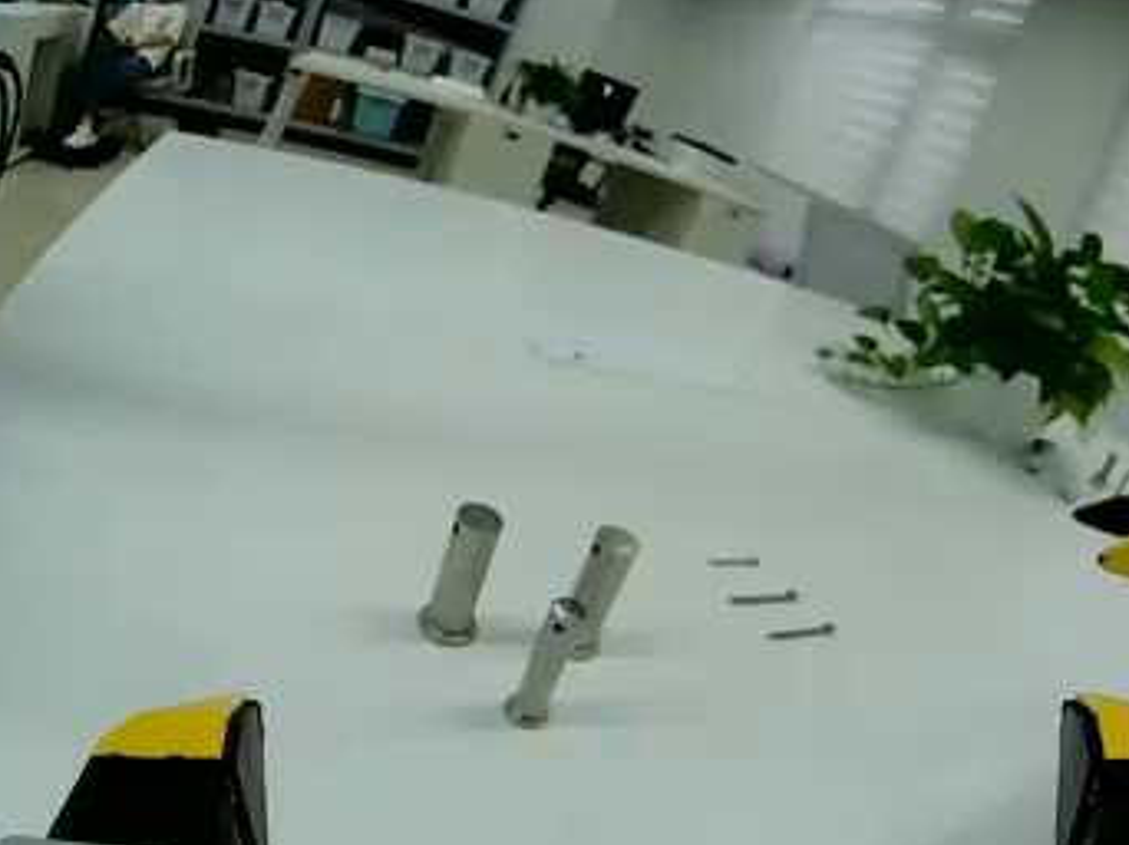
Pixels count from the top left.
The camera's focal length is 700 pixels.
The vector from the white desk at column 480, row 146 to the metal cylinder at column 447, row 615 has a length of 114.1 inches.
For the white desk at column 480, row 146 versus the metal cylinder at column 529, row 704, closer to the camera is the metal cylinder.
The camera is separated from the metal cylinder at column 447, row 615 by 11.6 inches.
